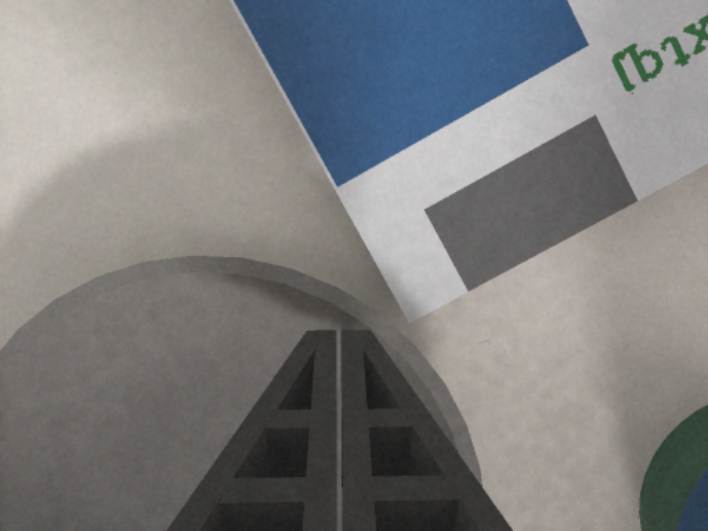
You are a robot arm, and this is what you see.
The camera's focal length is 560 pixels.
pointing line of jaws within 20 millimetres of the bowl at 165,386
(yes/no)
No.

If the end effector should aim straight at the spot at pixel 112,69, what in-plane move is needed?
Approximately 46 millimetres to the left and 43 millimetres up.

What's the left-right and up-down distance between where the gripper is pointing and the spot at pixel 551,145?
40 millimetres to the right and 31 millimetres up in the tool frame.

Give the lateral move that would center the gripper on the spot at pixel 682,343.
Maybe 75 millimetres to the right.

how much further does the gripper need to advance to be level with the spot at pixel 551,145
Around 24 millimetres forward.

